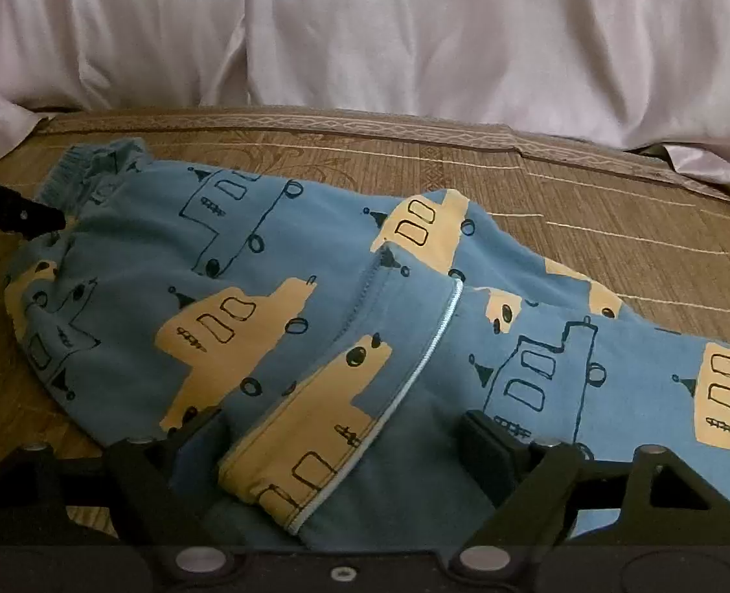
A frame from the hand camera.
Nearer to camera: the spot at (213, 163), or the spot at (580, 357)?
the spot at (580, 357)
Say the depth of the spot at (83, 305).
about 7.7 inches
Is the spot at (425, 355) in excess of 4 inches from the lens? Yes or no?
yes
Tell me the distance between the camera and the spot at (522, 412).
about 6.5 inches
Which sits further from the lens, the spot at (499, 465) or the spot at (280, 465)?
the spot at (280, 465)
